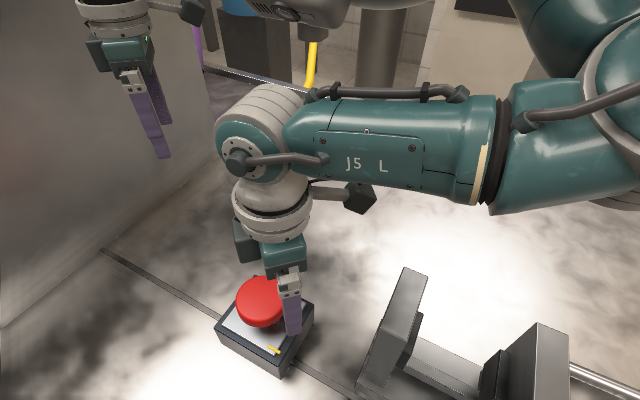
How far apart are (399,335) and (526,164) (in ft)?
0.733

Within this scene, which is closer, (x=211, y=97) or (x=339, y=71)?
(x=211, y=97)

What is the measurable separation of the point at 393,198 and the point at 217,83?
77.1 cm

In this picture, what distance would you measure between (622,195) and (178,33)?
678 mm

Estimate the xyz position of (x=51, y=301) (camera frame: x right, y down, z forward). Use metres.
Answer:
(-0.450, 0.170, 0.534)

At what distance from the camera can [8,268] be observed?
18.83 inches

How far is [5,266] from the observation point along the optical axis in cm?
47.4

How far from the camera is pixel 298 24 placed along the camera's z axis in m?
0.467

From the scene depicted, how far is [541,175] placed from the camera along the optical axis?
0.487 feet

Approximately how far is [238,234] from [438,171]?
0.607 ft

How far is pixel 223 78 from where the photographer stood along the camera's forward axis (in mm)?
1144

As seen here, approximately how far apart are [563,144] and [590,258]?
0.637m

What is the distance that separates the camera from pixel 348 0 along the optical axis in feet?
1.313

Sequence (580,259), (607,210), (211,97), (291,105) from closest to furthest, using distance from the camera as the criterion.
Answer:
(291,105)
(580,259)
(607,210)
(211,97)

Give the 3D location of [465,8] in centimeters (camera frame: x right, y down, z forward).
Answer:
(82.1, -108.1, 179.8)

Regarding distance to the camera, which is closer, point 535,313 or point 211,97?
point 535,313

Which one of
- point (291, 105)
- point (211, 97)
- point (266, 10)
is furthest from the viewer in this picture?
point (211, 97)

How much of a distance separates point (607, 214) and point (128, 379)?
95.9 cm

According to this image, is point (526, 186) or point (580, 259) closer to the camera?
point (526, 186)

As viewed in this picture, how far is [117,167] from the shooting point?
0.580m

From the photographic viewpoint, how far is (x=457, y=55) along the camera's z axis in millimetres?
2003

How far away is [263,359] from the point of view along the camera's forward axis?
424mm

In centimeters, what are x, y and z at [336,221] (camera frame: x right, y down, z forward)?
(3.5, 4.5, 67.0)
